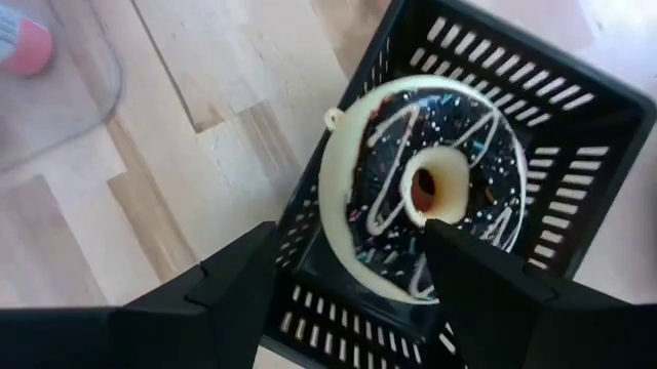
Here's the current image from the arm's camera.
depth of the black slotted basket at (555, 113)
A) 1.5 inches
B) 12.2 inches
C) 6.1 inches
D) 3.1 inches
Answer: C) 6.1 inches
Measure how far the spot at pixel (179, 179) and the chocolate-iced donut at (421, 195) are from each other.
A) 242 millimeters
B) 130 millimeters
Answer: B) 130 millimeters
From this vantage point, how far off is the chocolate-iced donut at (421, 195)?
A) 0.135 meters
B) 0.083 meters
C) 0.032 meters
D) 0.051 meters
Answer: A) 0.135 meters
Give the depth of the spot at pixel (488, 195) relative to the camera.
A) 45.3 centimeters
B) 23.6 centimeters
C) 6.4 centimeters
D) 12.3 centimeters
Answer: D) 12.3 centimeters
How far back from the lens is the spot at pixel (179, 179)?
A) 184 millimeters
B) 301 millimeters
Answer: A) 184 millimeters
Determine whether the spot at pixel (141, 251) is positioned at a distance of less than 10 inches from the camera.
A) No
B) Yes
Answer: B) Yes
